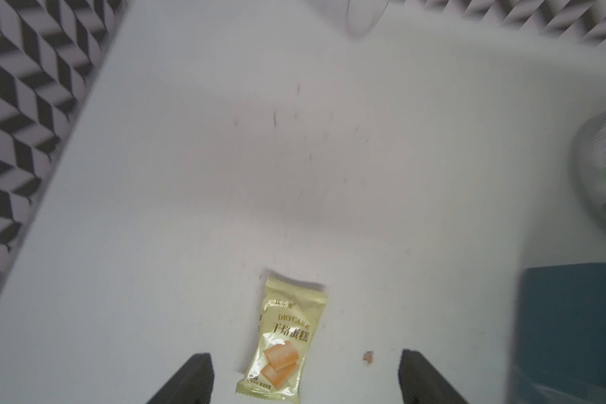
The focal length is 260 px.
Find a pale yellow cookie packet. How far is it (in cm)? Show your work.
Pixel: (281, 337)
Endpoints: (258, 333), (309, 347)
Size in the image = √((309 - 258)² + (347 - 333)²) = 53 px
Real size ≈ 4.8 cm
Distance = focal length × real size / size in the image = 260 × 4.8 / 53 = 23.5 cm
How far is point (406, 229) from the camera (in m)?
0.275
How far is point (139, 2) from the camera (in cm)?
36.7
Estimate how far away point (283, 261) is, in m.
0.267
